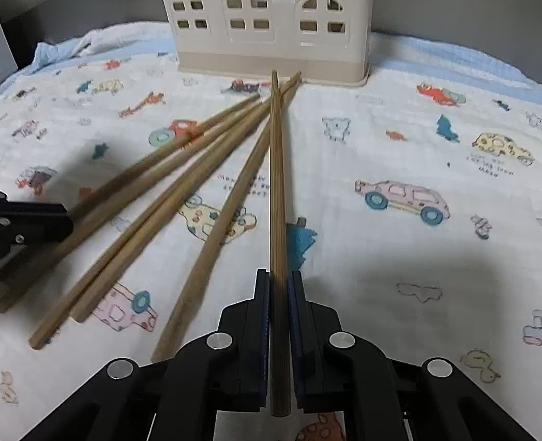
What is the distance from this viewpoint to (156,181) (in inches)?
7.68

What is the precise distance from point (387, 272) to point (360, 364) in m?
0.080

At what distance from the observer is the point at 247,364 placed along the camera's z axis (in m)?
0.077

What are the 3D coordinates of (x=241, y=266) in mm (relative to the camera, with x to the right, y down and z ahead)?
(-14, 22, 152)

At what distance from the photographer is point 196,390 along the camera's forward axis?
0.212 ft

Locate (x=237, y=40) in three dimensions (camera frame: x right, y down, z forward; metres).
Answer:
(-0.030, -0.157, 0.246)

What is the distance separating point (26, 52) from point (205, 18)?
1.699ft

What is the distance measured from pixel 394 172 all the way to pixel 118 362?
0.174 meters

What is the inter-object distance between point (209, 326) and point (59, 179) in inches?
6.82

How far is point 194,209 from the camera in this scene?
17.7cm

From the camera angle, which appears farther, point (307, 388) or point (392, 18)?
point (392, 18)

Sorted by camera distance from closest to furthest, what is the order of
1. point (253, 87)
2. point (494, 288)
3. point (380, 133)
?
point (494, 288) < point (380, 133) < point (253, 87)

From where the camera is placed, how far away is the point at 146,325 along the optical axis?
0.136 metres

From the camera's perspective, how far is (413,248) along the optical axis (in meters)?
0.150

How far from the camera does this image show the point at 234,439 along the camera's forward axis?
104 mm

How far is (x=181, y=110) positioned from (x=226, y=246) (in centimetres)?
14.4

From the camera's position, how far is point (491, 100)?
232 millimetres

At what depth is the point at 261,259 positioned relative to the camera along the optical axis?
153 mm

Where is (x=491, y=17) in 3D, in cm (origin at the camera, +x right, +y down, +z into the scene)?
(25.2, -22.5, 24.0)

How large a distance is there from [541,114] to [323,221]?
26.4cm

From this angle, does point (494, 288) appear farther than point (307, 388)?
Yes

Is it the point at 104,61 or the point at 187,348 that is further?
the point at 104,61

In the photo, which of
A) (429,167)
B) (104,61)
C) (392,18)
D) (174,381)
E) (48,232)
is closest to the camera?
(174,381)
